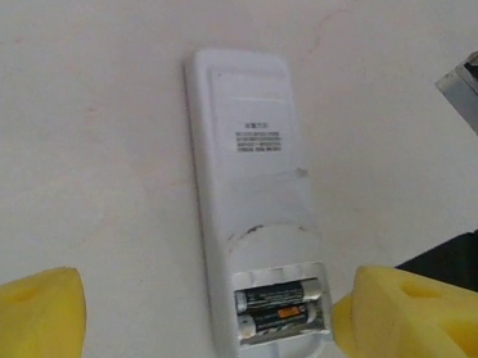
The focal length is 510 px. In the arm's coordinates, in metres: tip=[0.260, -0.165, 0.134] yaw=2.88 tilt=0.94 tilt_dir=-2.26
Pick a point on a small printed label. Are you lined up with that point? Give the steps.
Small printed label: pixel (260, 137)
Going straight down, the gripper lands at: (61, 299)
Offset right in the picture ~ 0.081 m
Offset up in the picture ~ 0.071 m
Picture right, in the arm's axes = (cos(yaw), sin(yaw)) = (cos(2.88), sin(2.88)) = (-0.966, 0.259)
Picture up, in the arm's axes = (-sin(yaw), cos(yaw)) = (-0.259, -0.966)
Move = offset right * picture right + offset up * picture up = 0.081 * (-0.966, 0.259) + 0.071 * (-0.259, -0.966) = (-0.097, -0.048) m
Goal = tip + move = (0.260, -0.165) + (-0.097, -0.048) = (0.163, -0.213) m
Distance to move = sqrt((-0.097)**2 + (-0.048)**2) = 0.108 m
Lined up (within 0.02 m)? 0.108 >= 0.02, so no
